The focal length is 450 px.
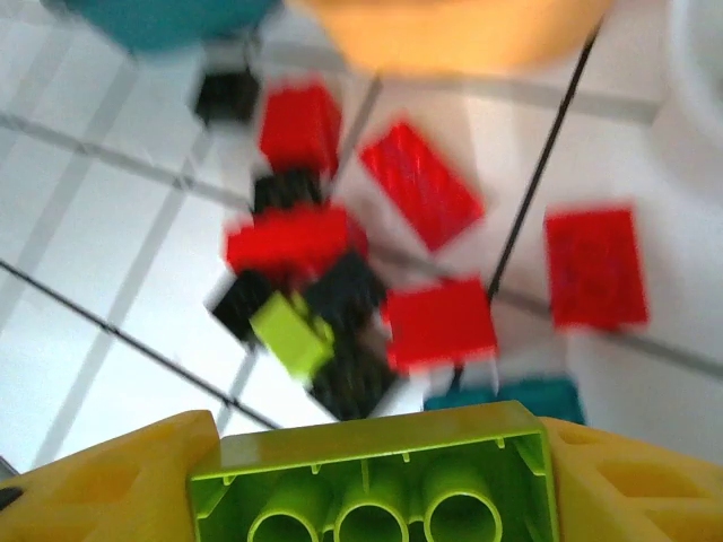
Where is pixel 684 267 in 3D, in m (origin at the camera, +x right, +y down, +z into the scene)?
(0.131, -0.004, 0.179)

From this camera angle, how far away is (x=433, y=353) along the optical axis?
0.562 feet

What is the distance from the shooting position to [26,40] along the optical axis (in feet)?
1.257

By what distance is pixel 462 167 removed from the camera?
22.1 centimetres

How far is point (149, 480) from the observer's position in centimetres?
6.6

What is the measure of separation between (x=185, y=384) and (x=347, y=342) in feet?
0.343

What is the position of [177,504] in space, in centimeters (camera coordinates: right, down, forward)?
(-3.1, 3.9, 7.5)

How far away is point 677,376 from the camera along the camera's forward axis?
0.170 meters

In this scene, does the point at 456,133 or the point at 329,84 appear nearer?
the point at 456,133

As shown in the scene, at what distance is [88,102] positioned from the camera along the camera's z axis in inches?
13.13

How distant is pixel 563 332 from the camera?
18.7 cm

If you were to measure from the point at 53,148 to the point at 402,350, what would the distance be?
0.319 metres

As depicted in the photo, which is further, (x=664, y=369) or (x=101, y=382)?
(x=101, y=382)

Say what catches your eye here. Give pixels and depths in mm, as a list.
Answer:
- green lego (373, 468): 79 mm

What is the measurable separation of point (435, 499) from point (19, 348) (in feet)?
1.055

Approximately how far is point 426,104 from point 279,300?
5.13 inches

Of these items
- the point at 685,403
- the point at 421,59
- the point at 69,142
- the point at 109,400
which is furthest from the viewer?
the point at 69,142

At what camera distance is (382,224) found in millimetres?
227
